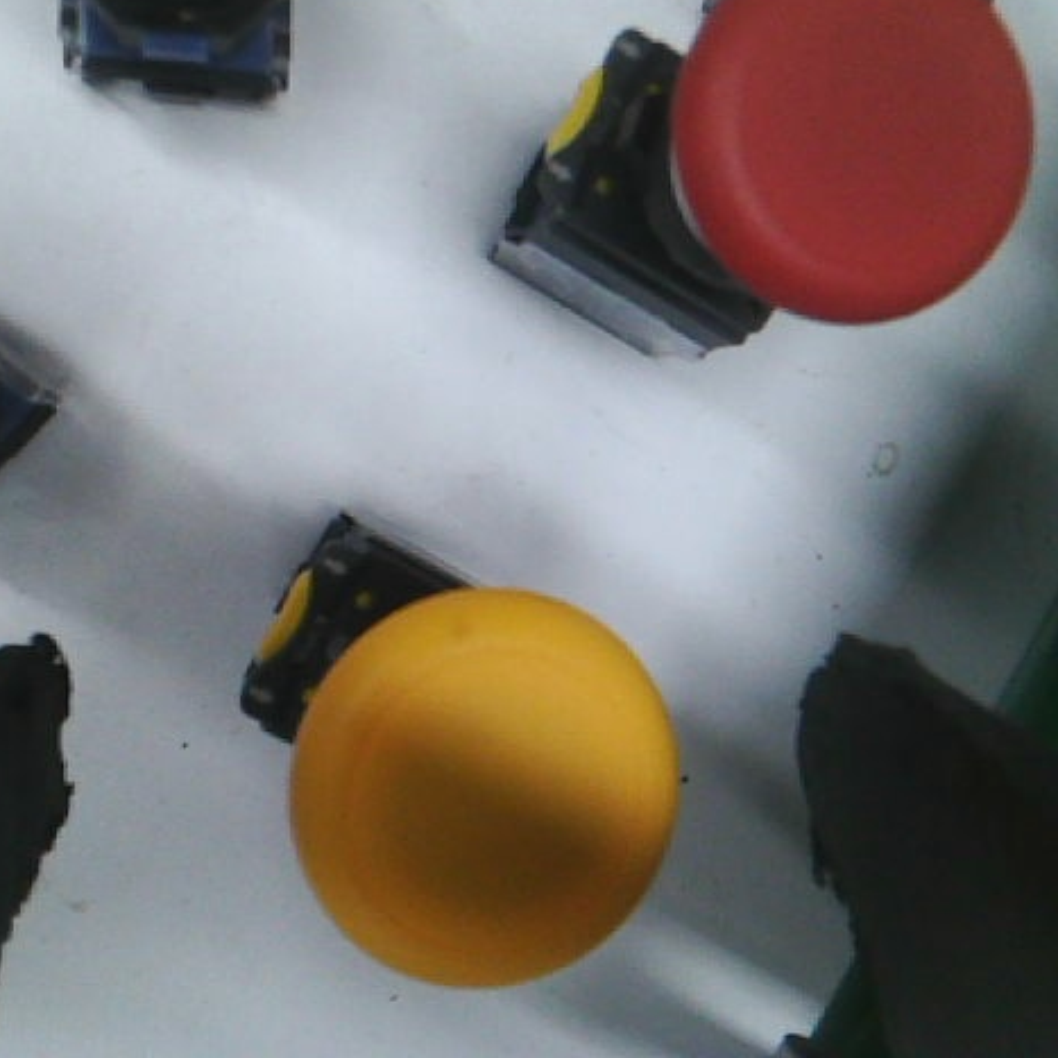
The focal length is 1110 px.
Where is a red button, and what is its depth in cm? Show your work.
Location: (855, 118)
Edge pixels: (676, 146), (1031, 146)
Size in pixels = 1031 - 676 = 355 px
Physical size ≈ 3.8 cm
Distance from the camera = focal length * physical size / size in pixels = 1110 * 3.8 / 355 = 11.9 cm
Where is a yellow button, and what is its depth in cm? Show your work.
Location: (485, 773)
Edge pixels: (485, 590), (485, 984)
Size in pixels = 984 - 590 = 394 px
Physical size ≈ 3.7 cm
Distance from the camera = focal length * physical size / size in pixels = 1110 * 3.7 / 394 = 10.4 cm
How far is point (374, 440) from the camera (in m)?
0.179
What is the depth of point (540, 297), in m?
0.183
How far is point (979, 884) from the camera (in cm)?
8.9
